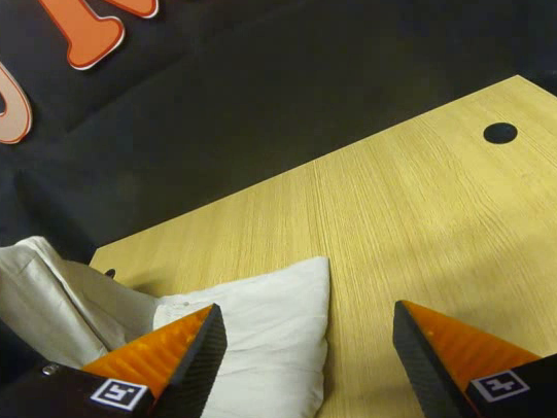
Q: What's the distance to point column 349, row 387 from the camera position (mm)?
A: Approximately 266 millimetres
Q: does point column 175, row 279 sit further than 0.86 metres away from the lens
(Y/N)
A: N
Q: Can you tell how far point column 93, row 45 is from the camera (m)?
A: Approximately 0.37 metres
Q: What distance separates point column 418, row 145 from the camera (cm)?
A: Approximately 46 centimetres
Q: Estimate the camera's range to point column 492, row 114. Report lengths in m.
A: Approximately 0.42 metres
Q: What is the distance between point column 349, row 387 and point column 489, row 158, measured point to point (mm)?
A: Approximately 352 millimetres
